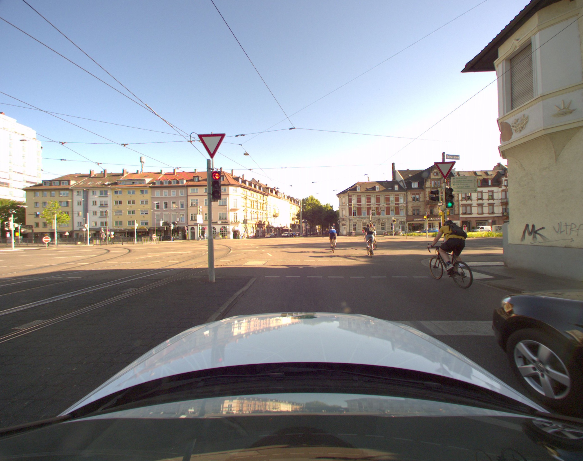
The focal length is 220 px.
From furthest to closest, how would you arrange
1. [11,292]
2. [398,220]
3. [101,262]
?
[398,220] → [101,262] → [11,292]

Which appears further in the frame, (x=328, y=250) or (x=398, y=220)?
(x=398, y=220)

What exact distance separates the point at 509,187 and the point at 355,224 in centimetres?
5133

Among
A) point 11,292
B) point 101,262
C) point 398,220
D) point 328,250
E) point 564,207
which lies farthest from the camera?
point 398,220

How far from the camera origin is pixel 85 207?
192ft

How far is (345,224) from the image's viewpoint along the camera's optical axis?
58.5 meters

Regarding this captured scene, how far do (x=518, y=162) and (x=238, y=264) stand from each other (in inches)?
418

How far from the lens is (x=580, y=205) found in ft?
18.4

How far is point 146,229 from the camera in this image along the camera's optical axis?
58423mm

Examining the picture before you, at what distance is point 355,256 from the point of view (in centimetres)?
1222

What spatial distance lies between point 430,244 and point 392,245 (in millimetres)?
12590

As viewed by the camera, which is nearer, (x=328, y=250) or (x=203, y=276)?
(x=203, y=276)

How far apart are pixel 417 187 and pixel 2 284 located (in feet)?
218

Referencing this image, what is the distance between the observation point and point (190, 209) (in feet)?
191

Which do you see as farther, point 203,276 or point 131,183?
point 131,183

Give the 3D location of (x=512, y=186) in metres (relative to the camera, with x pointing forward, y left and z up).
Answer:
(7.40, -7.37, 1.44)

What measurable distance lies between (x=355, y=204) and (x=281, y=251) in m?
45.6

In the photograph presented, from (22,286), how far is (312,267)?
341 inches

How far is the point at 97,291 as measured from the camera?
5526 mm

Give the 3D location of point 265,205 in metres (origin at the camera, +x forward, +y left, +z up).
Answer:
(75.68, 10.26, 8.23)

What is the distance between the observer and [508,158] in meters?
7.50

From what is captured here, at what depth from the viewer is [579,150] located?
18.4 feet

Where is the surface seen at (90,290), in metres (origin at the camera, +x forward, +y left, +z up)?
(5.54, 5.21, -1.53)
